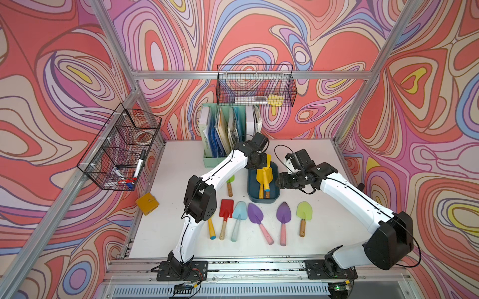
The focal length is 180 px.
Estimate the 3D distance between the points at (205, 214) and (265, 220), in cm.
43.0
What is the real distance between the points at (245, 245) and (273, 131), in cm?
72.4
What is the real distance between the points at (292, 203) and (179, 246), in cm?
57.7
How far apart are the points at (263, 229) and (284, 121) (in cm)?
67.0
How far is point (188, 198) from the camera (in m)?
0.574
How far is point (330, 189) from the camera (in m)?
0.536
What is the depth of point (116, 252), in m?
0.824
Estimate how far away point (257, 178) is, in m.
1.014
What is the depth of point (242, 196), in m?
0.971
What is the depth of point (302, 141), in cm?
124.4
